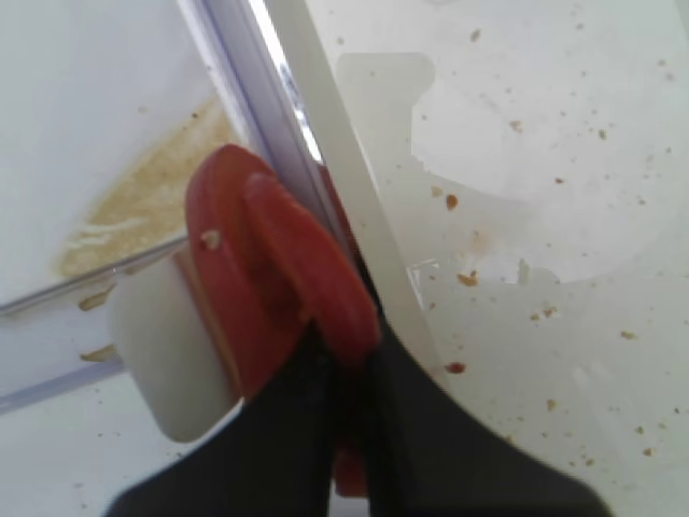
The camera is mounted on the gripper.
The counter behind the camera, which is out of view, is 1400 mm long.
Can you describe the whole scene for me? A dark, blurry gripper reaches in from the bottom of the view towards some red, rounded pieces that look like tomato slices, with a pale block beside them. They sit against the clear and white edges of what look like containers. The white surface on the right is scattered with small brown and reddish crumbs, and there is a brownish stain on the left.
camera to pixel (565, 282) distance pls 161 millimetres
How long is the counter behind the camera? 1400 mm
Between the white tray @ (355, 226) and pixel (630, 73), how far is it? 86 millimetres
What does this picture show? It shows a dark gripper at some red, slice-like pieces and a pale block, next to a white surface dotted with crumbs.
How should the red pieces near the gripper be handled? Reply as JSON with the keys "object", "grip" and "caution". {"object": "red slice-like pieces", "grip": "light and slow", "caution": "they may be soft, so avoid squeezing them or pushing them against the nearby edge"}
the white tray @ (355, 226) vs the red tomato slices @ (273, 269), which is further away the white tray
